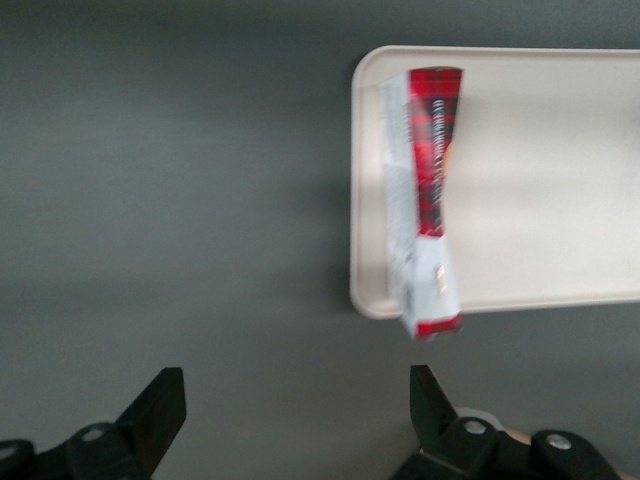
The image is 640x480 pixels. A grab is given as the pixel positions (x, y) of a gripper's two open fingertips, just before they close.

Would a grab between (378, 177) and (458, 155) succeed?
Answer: Yes

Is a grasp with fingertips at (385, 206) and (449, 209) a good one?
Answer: Yes

